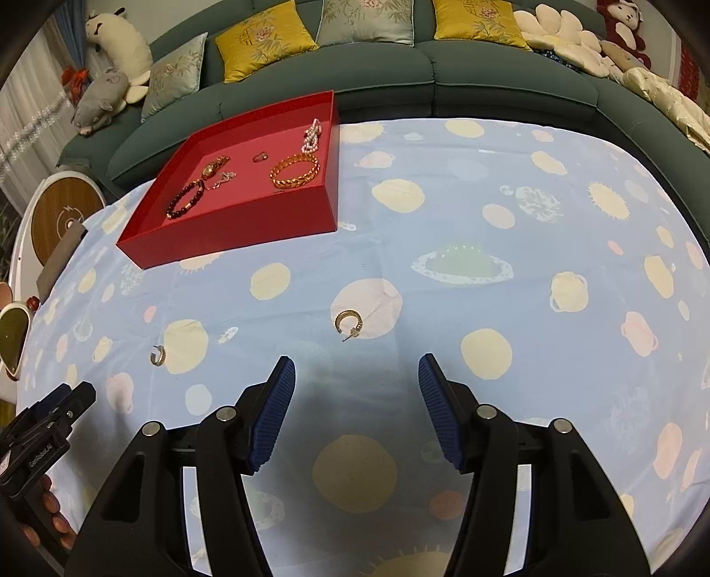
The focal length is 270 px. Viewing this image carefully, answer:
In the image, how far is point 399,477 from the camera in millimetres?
120

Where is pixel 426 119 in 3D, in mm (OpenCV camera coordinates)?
(97, -229, 311)

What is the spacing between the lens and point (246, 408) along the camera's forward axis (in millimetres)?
80

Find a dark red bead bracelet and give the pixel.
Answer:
(185, 199)

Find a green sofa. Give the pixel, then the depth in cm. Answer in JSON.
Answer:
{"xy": [400, 76], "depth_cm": 62.8}

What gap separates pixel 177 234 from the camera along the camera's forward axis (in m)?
0.21

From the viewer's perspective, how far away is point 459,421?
0.07 metres

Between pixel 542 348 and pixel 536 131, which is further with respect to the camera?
pixel 536 131

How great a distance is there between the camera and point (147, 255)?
0.742 feet

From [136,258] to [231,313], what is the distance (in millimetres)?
159

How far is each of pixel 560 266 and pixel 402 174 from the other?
168 millimetres

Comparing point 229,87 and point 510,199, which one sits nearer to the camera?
point 510,199

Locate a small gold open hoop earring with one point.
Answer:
(349, 322)

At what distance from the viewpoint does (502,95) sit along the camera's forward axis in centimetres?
61.3

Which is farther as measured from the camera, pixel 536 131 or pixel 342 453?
pixel 536 131

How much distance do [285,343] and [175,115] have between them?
113.7cm

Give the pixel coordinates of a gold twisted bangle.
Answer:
[295,171]

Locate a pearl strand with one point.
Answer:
(312, 134)

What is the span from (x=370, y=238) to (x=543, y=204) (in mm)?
171

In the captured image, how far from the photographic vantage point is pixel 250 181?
29.0 centimetres

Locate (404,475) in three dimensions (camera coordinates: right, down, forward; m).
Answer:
(0.027, 0.101, 0.121)

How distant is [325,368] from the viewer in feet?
0.53

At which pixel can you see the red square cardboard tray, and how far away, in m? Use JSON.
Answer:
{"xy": [231, 231], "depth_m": 0.211}
